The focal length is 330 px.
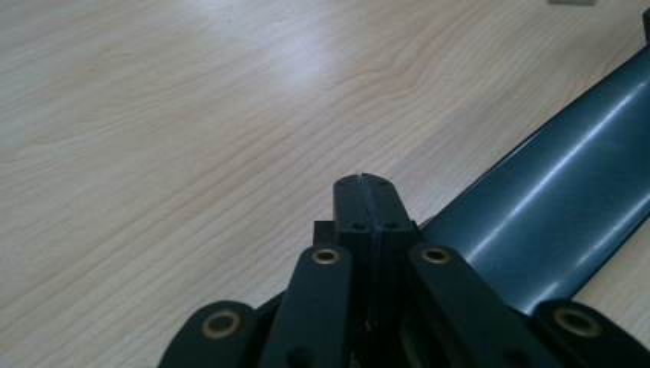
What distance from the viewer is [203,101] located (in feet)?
0.769

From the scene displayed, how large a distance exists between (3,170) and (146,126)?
0.089 metres

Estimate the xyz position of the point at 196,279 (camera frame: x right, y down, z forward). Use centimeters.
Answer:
(-6.4, 4.8, 16.5)

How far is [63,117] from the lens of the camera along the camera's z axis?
0.233 metres

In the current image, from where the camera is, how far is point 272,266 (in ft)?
0.547

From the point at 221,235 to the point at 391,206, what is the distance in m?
0.114

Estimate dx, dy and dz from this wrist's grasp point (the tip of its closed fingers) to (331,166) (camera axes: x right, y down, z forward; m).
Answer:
(-0.006, -0.018, 0.084)

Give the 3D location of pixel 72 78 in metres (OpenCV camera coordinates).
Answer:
(-0.196, -0.081, 0.256)

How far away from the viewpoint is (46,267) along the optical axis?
17.2 cm

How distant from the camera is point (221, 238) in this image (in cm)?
17.6

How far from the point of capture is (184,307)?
0.158 meters

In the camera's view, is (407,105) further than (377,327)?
Yes

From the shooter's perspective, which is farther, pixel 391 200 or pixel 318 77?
pixel 318 77

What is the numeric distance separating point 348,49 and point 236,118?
104mm

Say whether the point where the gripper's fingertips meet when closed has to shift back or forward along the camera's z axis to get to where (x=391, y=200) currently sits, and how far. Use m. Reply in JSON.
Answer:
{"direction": "back", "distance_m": 0.018}

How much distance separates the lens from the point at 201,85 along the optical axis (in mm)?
244

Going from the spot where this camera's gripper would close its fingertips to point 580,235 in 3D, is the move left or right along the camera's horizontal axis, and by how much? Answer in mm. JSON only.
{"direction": "right", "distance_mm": 96}

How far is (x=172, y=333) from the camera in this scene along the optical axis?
15.1 centimetres

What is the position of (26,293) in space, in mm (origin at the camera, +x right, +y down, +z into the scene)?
(-150, 55, 166)

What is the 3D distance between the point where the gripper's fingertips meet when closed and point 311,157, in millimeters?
94

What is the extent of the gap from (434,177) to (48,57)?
32.0 centimetres

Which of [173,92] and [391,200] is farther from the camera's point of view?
[173,92]

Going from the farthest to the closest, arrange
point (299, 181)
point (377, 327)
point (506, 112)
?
point (506, 112) → point (299, 181) → point (377, 327)

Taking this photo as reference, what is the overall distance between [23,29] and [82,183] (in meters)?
0.208

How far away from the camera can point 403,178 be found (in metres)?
0.191

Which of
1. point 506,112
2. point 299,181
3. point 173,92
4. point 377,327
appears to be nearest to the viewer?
point 377,327

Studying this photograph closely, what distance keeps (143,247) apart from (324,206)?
9.9 centimetres
